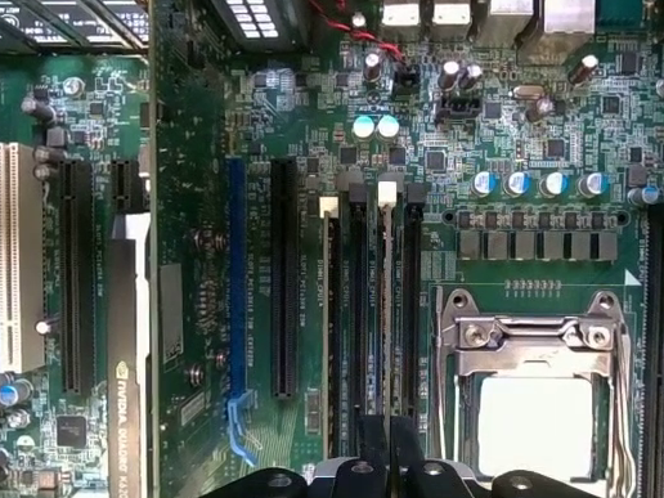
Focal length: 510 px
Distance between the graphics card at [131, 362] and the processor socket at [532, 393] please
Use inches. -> about 5.5 inches
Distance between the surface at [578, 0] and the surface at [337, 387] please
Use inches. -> about 6.2 inches
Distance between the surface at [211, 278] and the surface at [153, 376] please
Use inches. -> about 1.8 inches
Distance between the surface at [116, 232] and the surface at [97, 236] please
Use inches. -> about 3.1 inches
